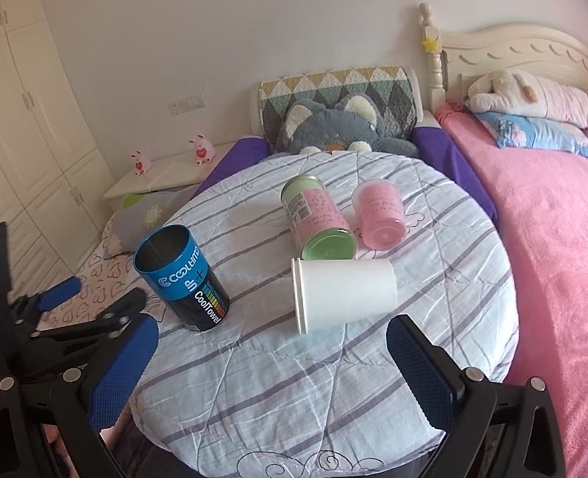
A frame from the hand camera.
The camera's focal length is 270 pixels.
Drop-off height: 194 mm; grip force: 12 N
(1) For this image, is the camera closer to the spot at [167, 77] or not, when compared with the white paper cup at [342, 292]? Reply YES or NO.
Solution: NO
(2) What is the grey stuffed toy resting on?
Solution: A chair
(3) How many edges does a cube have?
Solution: 12 edges
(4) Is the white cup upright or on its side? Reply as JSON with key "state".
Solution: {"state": "on its side"}
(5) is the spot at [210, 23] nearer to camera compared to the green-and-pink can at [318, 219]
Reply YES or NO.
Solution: NO
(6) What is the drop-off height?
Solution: 194 mm
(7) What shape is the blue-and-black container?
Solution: It is shaped like a cylinder.
